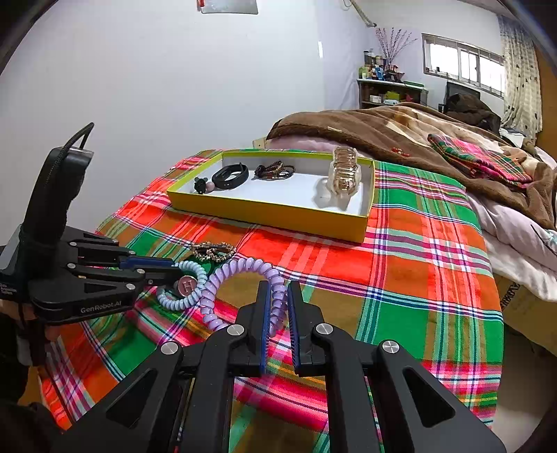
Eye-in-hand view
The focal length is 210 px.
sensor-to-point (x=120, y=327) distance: 15.2 centimeters
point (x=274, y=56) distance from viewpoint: 102.9 centimeters
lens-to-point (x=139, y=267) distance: 15.5 centimeters
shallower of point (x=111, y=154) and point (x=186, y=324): point (x=186, y=324)
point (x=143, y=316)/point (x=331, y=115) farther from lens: point (x=331, y=115)
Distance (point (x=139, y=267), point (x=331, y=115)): 63.7 centimeters
